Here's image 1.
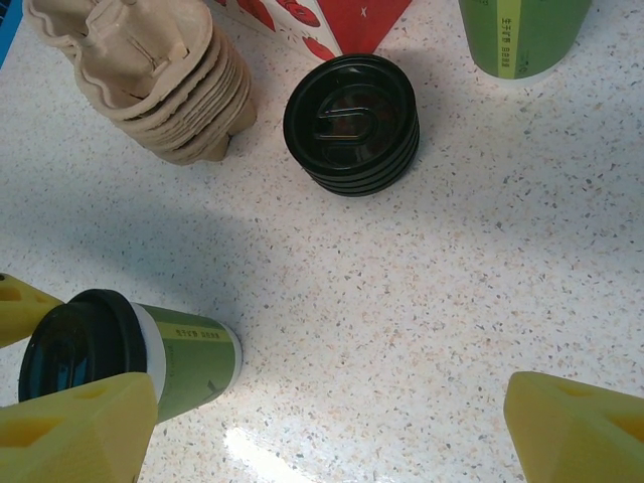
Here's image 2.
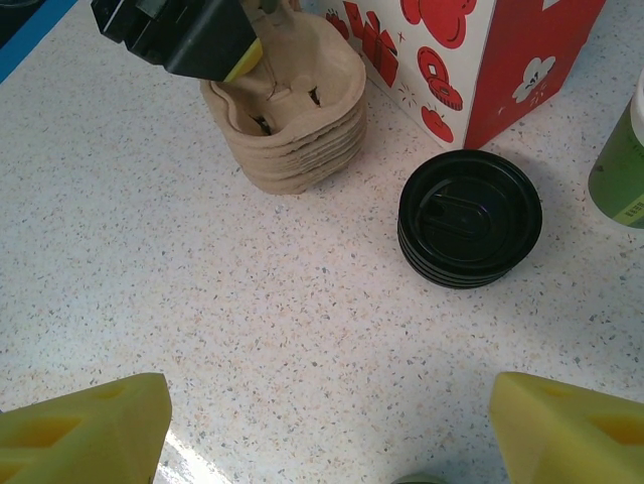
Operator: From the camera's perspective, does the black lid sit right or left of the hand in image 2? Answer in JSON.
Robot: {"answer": "right"}
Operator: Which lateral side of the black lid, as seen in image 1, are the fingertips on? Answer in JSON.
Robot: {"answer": "right"}
